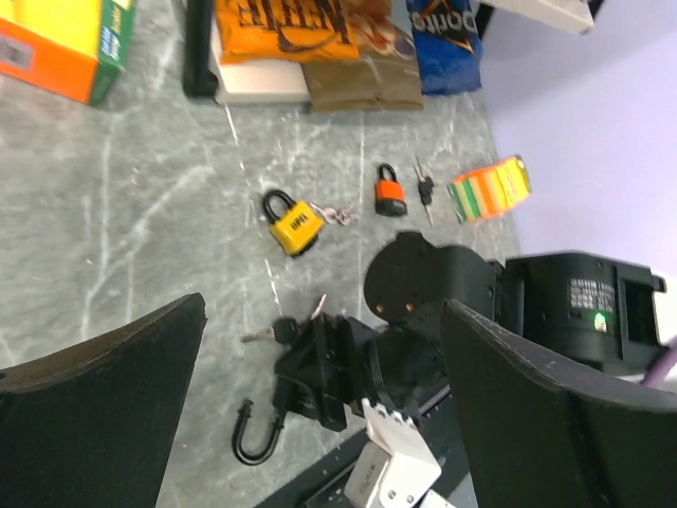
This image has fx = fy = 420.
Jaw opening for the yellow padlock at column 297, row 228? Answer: Something like 47 mm.
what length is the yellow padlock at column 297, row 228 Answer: Roughly 69 mm at its longest.
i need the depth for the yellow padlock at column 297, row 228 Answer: Close to 418 mm.
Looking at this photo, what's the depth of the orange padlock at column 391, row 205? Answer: Around 535 mm.
